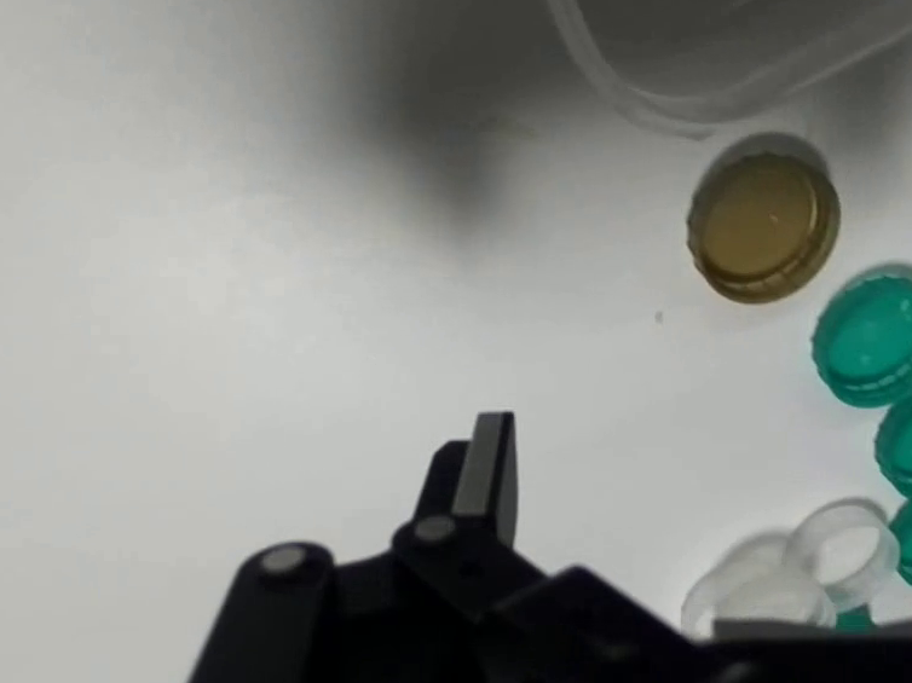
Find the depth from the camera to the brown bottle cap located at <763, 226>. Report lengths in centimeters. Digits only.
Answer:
22.3
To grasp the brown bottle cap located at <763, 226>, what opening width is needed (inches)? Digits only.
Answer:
1.7
